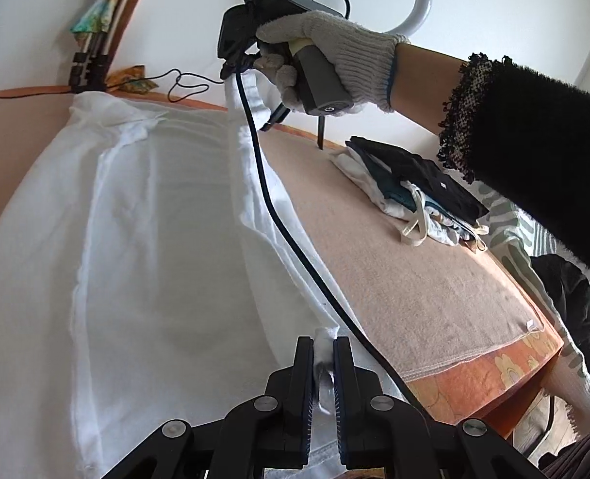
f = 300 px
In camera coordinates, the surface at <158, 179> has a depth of 251 mm.
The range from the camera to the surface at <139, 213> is 205 mm.
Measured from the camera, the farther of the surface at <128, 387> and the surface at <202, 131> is the surface at <202, 131>.
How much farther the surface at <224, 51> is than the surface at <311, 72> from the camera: 67 mm.
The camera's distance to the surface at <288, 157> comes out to 458 mm.
